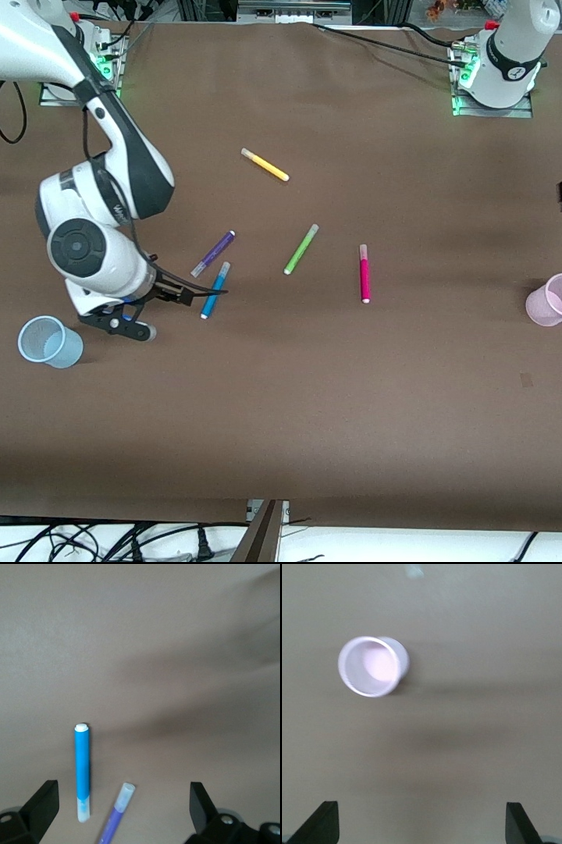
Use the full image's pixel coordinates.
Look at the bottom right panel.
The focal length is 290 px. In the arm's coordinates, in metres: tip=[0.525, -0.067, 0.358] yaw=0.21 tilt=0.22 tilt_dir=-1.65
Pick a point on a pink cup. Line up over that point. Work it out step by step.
Pink cup: at (372, 666)
Going straight down, the gripper lands at: (447, 677)
Error right in the picture ≈ -0.133 m
Error up in the picture ≈ 0.020 m
Picture right, in the arm's axes = (cos(yaw), sin(yaw)) = (cos(0.21), sin(0.21)) = (0.978, 0.208)
Picture up, in the arm's axes = (-sin(yaw), cos(yaw)) = (-0.208, 0.978)
Move = error right · picture right + error up · picture up = -0.133 · (0.978, 0.208) + 0.020 · (-0.208, 0.978) = (-0.134, -0.008) m
Target = tip + move = (0.525, -0.067) + (-0.134, -0.008) = (0.391, -0.075) m
Distance to move = √((-0.134)² + (-0.008)²) = 0.134 m
Lined up before the move (within 0.02 m)? 0.134 ≥ 0.02, so no
